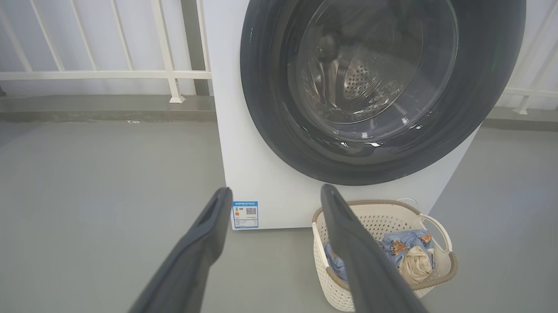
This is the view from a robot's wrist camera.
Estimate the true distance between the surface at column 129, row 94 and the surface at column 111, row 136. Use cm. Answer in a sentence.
Going straight from the surface at column 129, row 94 to the surface at column 111, row 136 covers 33.5 cm.

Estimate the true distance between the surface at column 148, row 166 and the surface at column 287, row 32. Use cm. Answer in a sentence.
Going straight from the surface at column 148, row 166 to the surface at column 287, row 32 covers 77.3 cm.

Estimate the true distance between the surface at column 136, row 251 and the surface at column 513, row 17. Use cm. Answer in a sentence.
Going straight from the surface at column 136, row 251 to the surface at column 513, row 17 covers 90.5 cm.

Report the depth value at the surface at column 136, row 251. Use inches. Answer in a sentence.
From the viewpoint of this photo, the surface at column 136, row 251 is 22.6 in away.

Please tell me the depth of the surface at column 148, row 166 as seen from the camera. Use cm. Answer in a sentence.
Along the camera's viewing axis, the surface at column 148, row 166 is 87.2 cm out.

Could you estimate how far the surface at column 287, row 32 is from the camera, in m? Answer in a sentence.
Looking through the camera, the surface at column 287, row 32 is about 0.347 m away.

